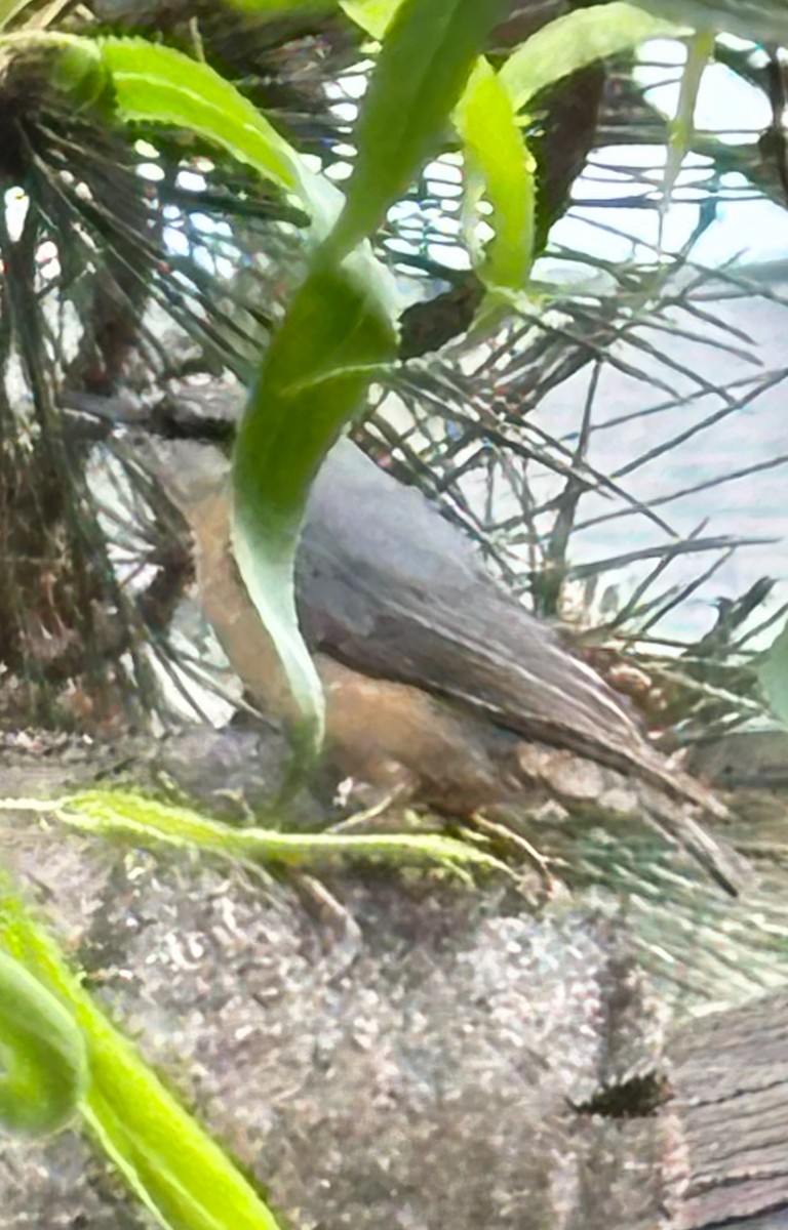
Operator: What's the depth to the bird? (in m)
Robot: 0.310 m
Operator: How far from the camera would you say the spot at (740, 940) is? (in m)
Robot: 0.283 m
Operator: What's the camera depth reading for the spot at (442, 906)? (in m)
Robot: 0.280 m
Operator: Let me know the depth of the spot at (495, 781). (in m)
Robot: 0.294 m
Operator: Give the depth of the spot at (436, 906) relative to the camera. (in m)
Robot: 0.280 m
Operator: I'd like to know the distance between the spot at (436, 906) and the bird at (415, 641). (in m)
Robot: 0.052 m
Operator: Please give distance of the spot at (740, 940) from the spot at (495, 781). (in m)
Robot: 0.047 m
